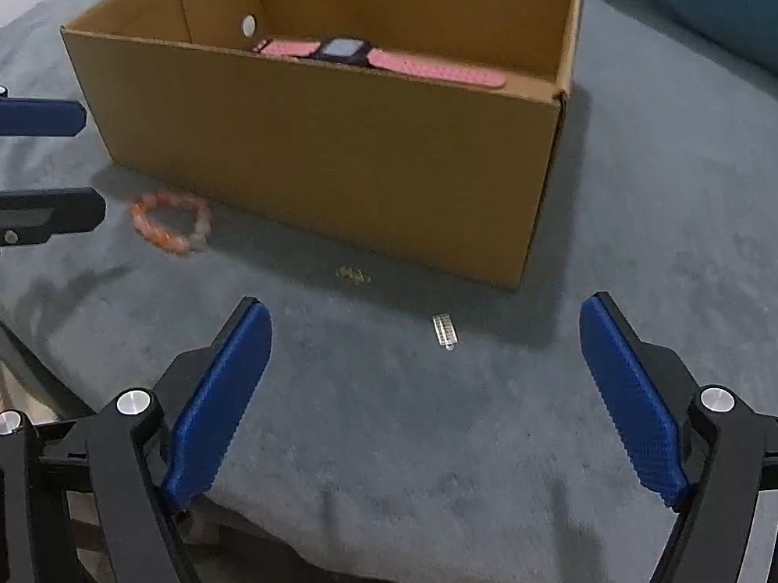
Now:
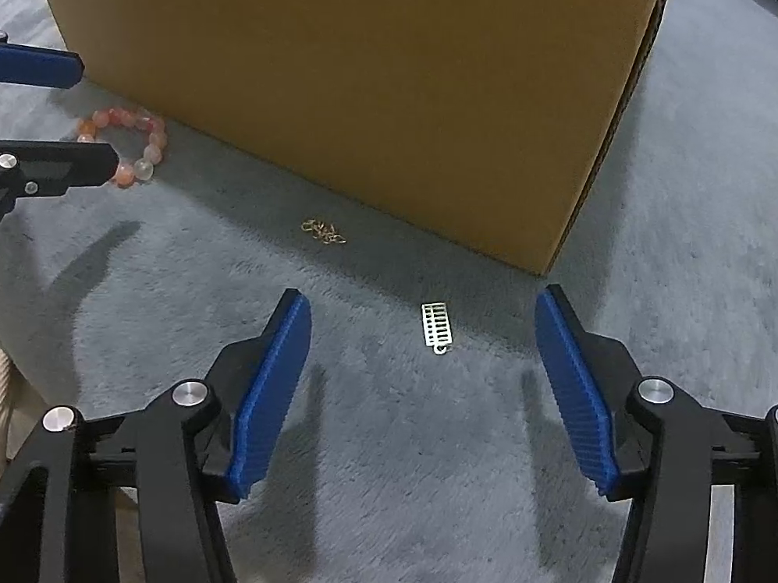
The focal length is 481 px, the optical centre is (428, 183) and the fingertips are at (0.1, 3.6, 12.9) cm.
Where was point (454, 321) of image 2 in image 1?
[457, 327]
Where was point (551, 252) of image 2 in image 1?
[518, 274]
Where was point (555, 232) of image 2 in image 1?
[519, 260]
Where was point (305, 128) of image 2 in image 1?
[334, 201]
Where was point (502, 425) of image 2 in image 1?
[499, 392]
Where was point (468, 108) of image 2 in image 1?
[448, 181]
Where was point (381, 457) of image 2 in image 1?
[418, 424]
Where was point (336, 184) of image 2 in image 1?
[359, 240]
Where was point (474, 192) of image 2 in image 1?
[460, 236]
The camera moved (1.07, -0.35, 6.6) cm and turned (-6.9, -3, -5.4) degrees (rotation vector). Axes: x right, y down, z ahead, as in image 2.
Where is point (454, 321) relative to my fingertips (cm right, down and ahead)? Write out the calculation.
In image 1: (457, 327)
Lens distortion: small
With the camera's turn undone = (457, 327) rotated by (6.9, 3, 5.4) degrees = (470, 269)
Disparity in y = 269 − 321 = -52 px
Pixels from centre = 269 − 183 = 86 px
Depth = (focal length × move down − pixels from centre × move ahead) ÷ disparity = (481 × (-0.35) − 86 × 6.6) ÷ (-52) = (-168.35 − 567.6) ÷ (-52) = -735.95 ÷ (-52) = 14.2 cm
Right of the camera = (x − centre x) × depth ÷ focal length = (454 − 428) × 14.2 ÷ 481 = 0.8 cm
Down from the camera = (y − centre y) × depth ÷ focal length = (321 − 183) × 14.2 ÷ 481 = 4.1 cm
Offset = (right, down, depth) − fingertips = (0.8, 4.1, 14.2) − (0.1, 3.6, 12.9) = (0.7, 0.5, 1.3) cm
Between the fingers? maybe
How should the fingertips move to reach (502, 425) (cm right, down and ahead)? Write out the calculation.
In image 1: (499, 392)
Lens distortion: large, but it has little effect on this depth
With the camera's turn undone = (499, 392) rotated by (6.9, 3, 5.4) degrees = (505, 334)
Disparity in y = 334 − 425 = -91 px
Pixels from centre = 334 − 183 = 151 px
Depth = (focal length × move down − pixels from centre × move ahead) ÷ disparity = (481 × (-0.35) − 151 × 6.6) ÷ (-91) = (-168.35 − 996.6) ÷ (-91) = -1164.95 ÷ (-91) = 12.8 cm
Right of the camera ≈ 2.2 cm
Down from the camera ≈ 7.2 cm
Offset = (right, down, depth) − fingertips = (2.2, 7.2, 12.8) − (0.1, 3.6, 12.9) = (2.1, 3.6, -0.1) cm
Between the fingers? no
